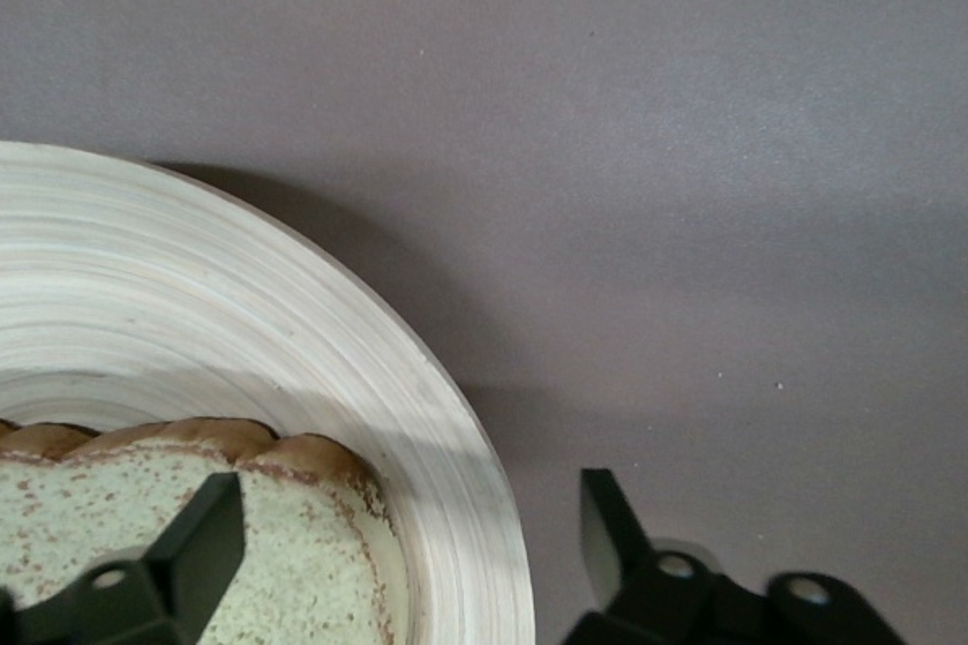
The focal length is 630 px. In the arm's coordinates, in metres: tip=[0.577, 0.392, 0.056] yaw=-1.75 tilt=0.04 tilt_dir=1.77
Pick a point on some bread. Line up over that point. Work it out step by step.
Bread: pixel (39, 499)
Going straight down, the gripper lands at: (417, 458)
Gap right in the picture ≈ -0.112 m
Gap up in the picture ≈ -0.012 m
Picture right, in the arm's axes = (cos(yaw), sin(yaw)) = (cos(-1.75), sin(-1.75)) = (-0.178, -0.984)
Picture up, in the arm's axes = (-sin(yaw), cos(yaw)) = (0.984, -0.178)
Move = gap right · picture right + gap up · picture up = -0.112 · (-0.178, -0.984) + (-0.012) · (0.984, -0.178) = (0.008, 0.112) m
New position = tip + move = (0.577, 0.392) + (0.008, 0.112) = (0.585, 0.504) m
Length of the move = √(0.008² + 0.112²) = 0.112 m
Lined up already (within 0.02 m)? 0.112 ≥ 0.02, so no
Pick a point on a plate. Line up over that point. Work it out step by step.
Plate: pixel (109, 292)
Going straight down, the gripper lands at: (417, 458)
Gap right in the picture ≈ -0.087 m
Gap up in the picture ≈ 0.049 m
Picture right, in the arm's axes = (cos(yaw), sin(yaw)) = (cos(-1.75), sin(-1.75)) = (-0.178, -0.984)
Picture up, in the arm's axes = (-sin(yaw), cos(yaw)) = (0.984, -0.178)
Move = gap right · picture right + gap up · picture up = -0.087 · (-0.178, -0.984) + 0.049 · (0.984, -0.178) = (0.064, 0.077) m
New position = tip + move = (0.577, 0.392) + (0.064, 0.077) = (0.641, 0.469) m
Length of the move = √(0.064² + 0.077²) = 0.100 m
Lined up already (within 0.02 m)? 0.100 ≥ 0.02, so no
